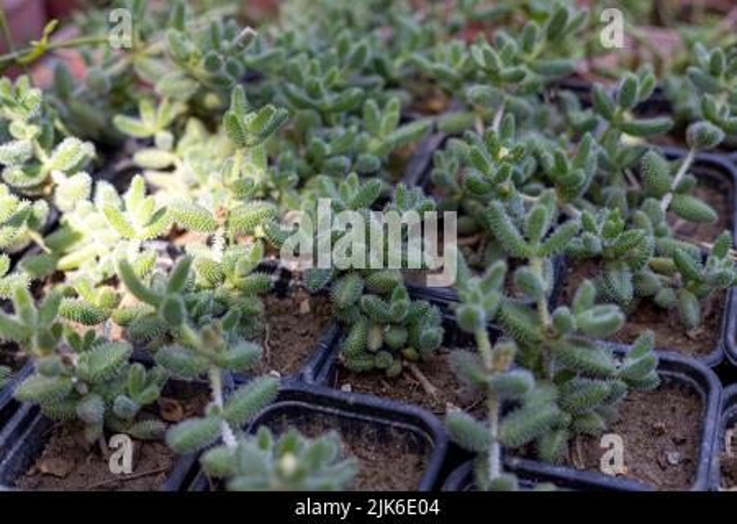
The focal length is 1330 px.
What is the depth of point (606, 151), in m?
0.52
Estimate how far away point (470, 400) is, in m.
0.46
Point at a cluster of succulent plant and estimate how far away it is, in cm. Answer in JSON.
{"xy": [282, 464], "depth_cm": 36.6}
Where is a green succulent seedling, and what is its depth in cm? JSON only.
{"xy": [560, 341], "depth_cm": 41.6}
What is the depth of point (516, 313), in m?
0.42
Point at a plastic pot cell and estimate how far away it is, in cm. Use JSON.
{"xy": [361, 431], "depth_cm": 43.8}
